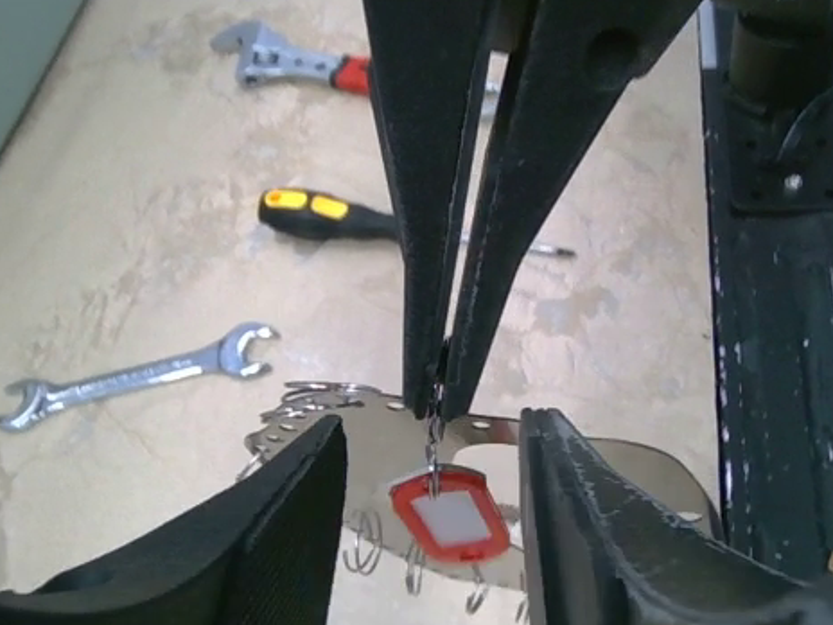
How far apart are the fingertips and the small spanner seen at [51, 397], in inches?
15.7 inches.

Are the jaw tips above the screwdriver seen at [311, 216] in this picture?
No.

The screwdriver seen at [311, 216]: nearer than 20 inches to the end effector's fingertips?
Yes.

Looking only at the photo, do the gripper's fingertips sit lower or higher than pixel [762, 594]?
Higher.

